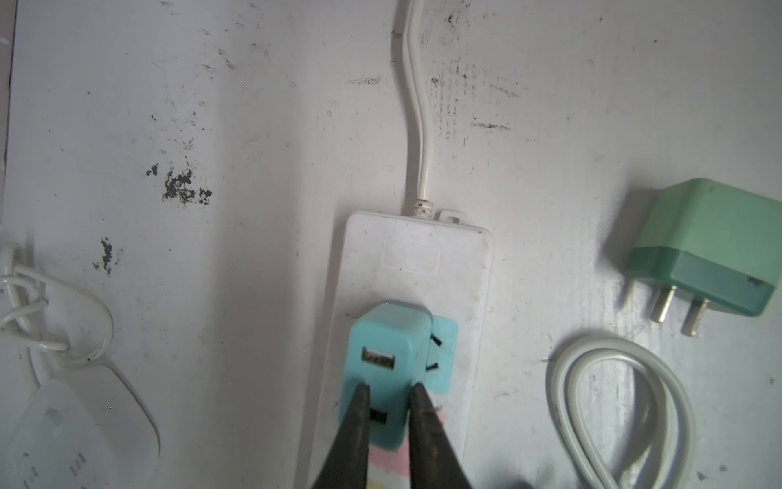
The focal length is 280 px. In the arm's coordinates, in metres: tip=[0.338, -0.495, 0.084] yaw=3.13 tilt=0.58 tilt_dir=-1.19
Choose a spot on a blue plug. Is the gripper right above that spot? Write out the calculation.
Blue plug: pixel (389, 338)
Where the gripper would land: (387, 397)
Error right in the picture: about 0.001 m
Error up in the picture: about 0.018 m
Picture right, in the arm's axes = (cos(yaw), sin(yaw)) = (cos(3.13), sin(3.13)) = (-1.000, 0.012)
Picture up, in the arm's axes = (-sin(yaw), cos(yaw)) = (-0.012, -1.000)
Move = error right * picture right + error up * picture up = 0.001 * (-1.000, 0.012) + 0.018 * (-0.012, -1.000) = (-0.001, -0.018) m
Goal = tip + move = (0.338, -0.495) + (-0.001, -0.018) = (0.337, -0.513) m
Length of the move = sqrt((-0.001)^2 + (-0.018)^2) = 0.018 m
Lined up (within 0.02 m)? 0.018 < 0.02, so yes
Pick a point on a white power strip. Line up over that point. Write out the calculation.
White power strip: pixel (418, 262)
Where the gripper would land: (387, 397)
Error right in the picture: about 0.006 m
Error up in the picture: about 0.042 m
Picture right, in the arm's axes = (cos(yaw), sin(yaw)) = (cos(3.13), sin(3.13)) = (-1.000, 0.012)
Picture up, in the arm's axes = (-sin(yaw), cos(yaw)) = (-0.012, -1.000)
Move = error right * picture right + error up * picture up = 0.006 * (-1.000, 0.012) + 0.042 * (-0.012, -1.000) = (-0.007, -0.042) m
Goal = tip + move = (0.338, -0.495) + (-0.007, -0.042) = (0.331, -0.537) m
Length of the move = sqrt((-0.007)^2 + (-0.042)^2) = 0.043 m
Lined up before the move (within 0.02 m)? 0.043 >= 0.02, so no
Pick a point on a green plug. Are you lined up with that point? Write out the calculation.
Green plug: pixel (703, 250)
Where the gripper would land: (387, 397)
Error right in the picture: about 0.125 m
Error up in the picture: about 0.047 m
Picture right, in the arm's axes = (cos(yaw), sin(yaw)) = (cos(3.13), sin(3.13)) = (-1.000, 0.012)
Picture up, in the arm's axes = (-sin(yaw), cos(yaw)) = (-0.012, -1.000)
Move = error right * picture right + error up * picture up = 0.125 * (-1.000, 0.012) + 0.047 * (-0.012, -1.000) = (-0.126, -0.045) m
Goal = tip + move = (0.338, -0.495) + (-0.126, -0.045) = (0.212, -0.540) m
Length of the move = sqrt((-0.126)^2 + (-0.045)^2) = 0.134 m
Lined up (within 0.02 m)? 0.134 >= 0.02, so no
